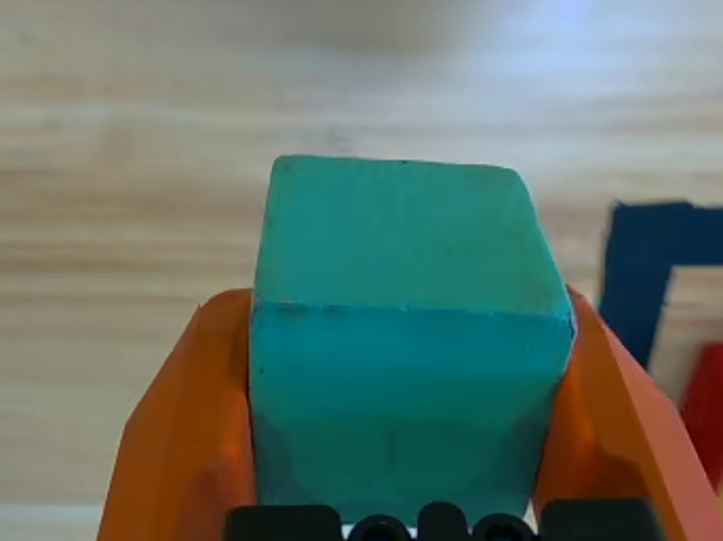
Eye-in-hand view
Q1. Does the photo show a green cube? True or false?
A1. true

